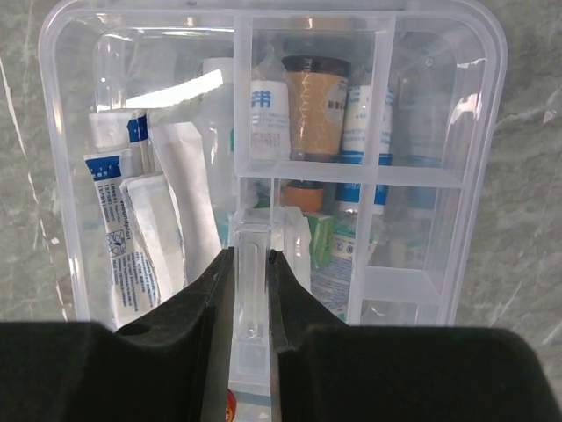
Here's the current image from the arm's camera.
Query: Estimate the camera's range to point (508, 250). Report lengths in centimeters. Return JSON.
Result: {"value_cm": 29.4}
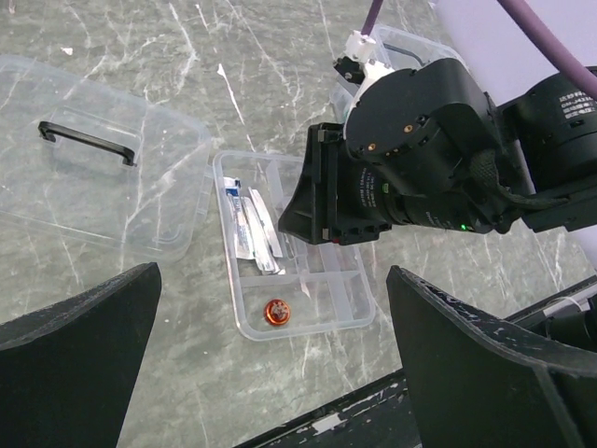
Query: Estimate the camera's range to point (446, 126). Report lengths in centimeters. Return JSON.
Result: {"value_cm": 20.9}
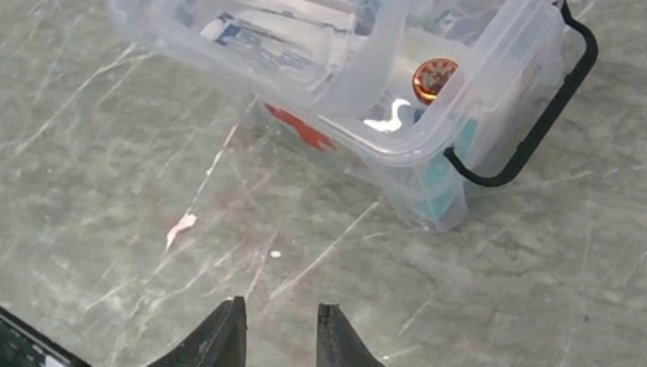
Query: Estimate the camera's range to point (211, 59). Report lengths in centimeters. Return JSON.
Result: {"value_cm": 37.6}
